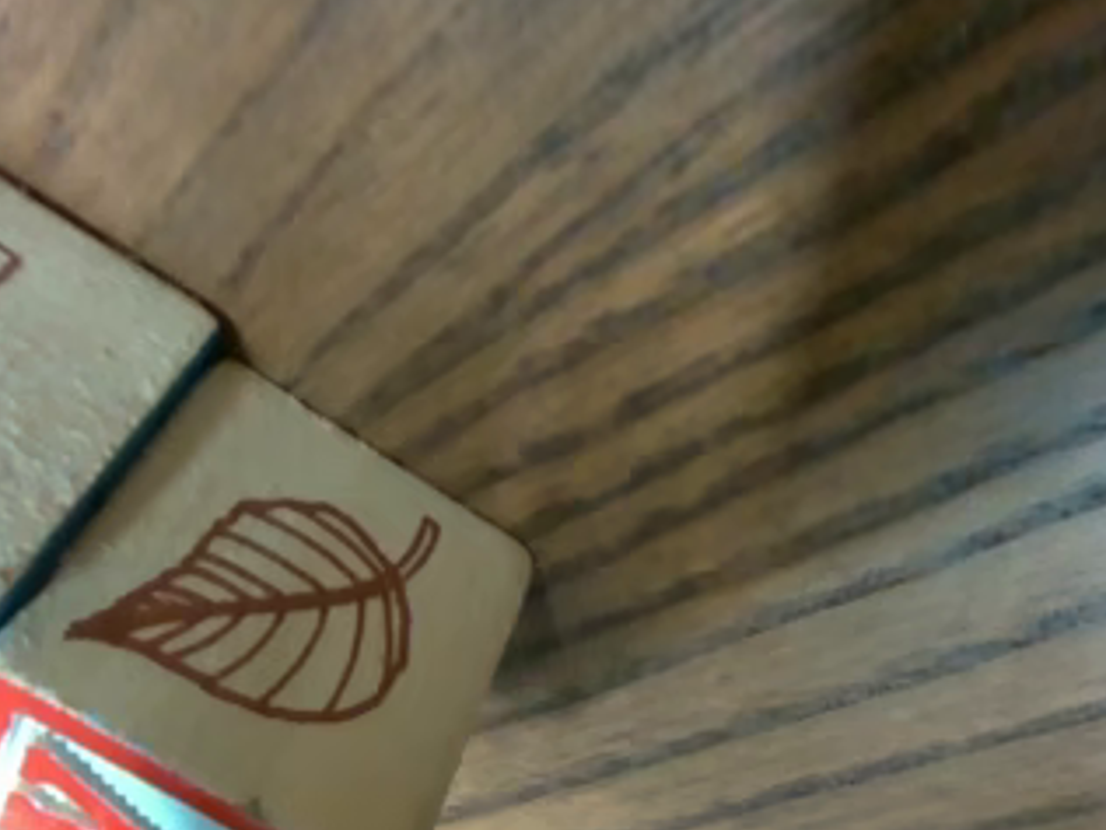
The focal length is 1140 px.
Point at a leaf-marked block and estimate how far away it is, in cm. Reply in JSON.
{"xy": [218, 712], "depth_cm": 7.0}
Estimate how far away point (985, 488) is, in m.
0.073
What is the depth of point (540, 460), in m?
0.083
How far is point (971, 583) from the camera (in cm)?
7.9
